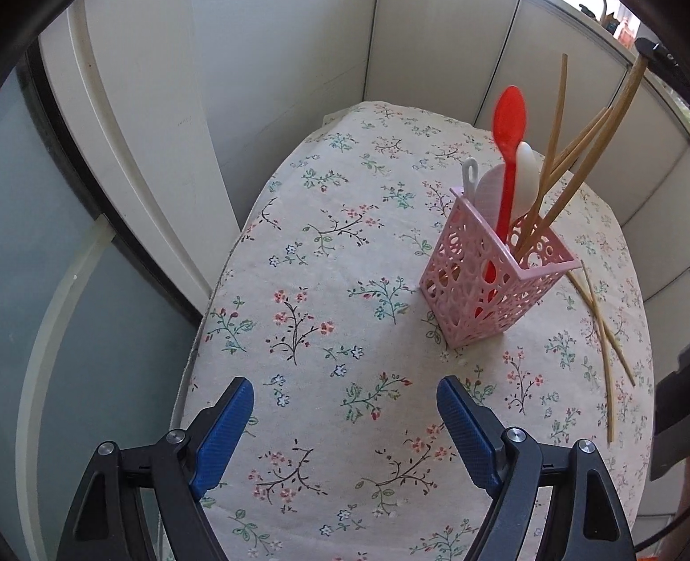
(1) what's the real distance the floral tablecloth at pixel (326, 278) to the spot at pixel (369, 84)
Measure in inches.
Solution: Straight line: 35.4 inches.
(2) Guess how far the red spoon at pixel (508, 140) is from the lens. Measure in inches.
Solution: About 5.3 inches.
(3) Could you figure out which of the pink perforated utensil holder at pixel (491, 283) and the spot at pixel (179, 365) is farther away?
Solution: Farther: the spot at pixel (179, 365)
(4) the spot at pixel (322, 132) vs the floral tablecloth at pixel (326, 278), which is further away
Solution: The spot at pixel (322, 132) sits farther back.
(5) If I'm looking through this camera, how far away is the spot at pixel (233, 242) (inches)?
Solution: The depth is 8.8 inches.
